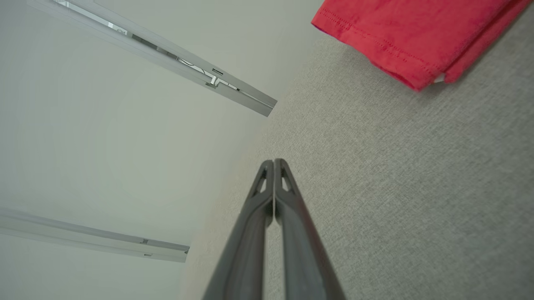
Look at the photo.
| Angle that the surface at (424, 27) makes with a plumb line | 75° |
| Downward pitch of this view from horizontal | 27° |
